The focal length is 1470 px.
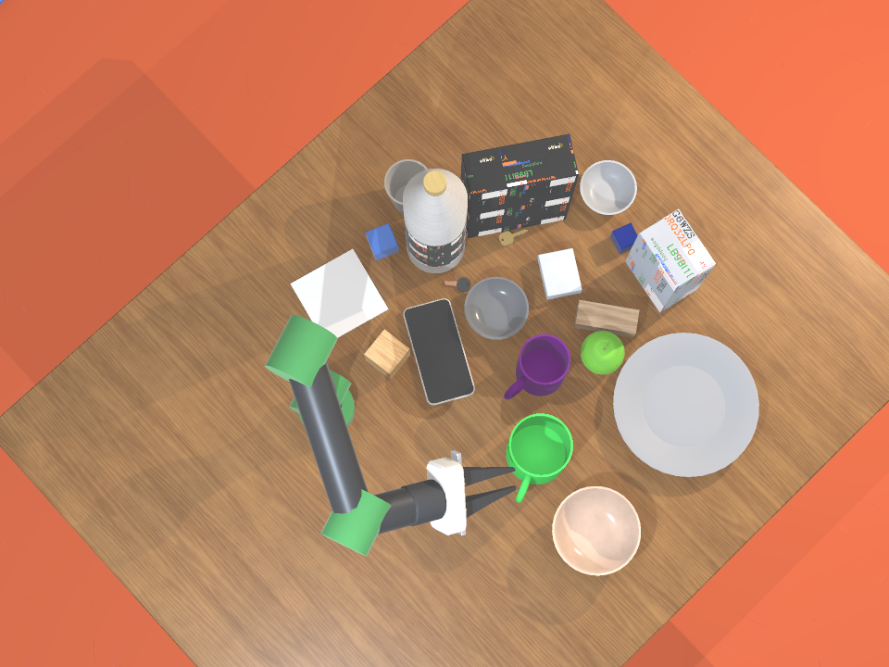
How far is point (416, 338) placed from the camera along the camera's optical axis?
2.168 meters

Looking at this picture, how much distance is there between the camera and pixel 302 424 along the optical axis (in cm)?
215.0

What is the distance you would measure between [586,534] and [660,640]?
733 millimetres

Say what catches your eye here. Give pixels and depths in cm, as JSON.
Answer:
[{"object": "box", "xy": [519, 184], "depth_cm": 199.6}, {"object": "key", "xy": [509, 237], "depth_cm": 220.5}]

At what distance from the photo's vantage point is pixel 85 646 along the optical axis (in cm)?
275.3

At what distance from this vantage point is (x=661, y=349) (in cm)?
215.8

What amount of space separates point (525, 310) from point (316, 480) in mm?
394

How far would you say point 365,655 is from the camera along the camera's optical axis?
6.832 ft

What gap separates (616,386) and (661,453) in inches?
4.59

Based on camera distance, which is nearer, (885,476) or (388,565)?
(388,565)

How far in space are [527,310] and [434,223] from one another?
26.8 cm

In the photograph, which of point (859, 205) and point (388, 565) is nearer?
point (388, 565)

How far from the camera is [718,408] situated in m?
2.153

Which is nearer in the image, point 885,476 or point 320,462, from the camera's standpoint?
point 320,462

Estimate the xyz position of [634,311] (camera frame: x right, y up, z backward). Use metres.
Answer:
(0.279, 0.032, -2.155)

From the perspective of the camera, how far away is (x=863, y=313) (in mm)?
2186

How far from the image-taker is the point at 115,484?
2.131 meters

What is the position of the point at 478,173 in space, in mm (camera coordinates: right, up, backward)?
(46, 218, -1999)
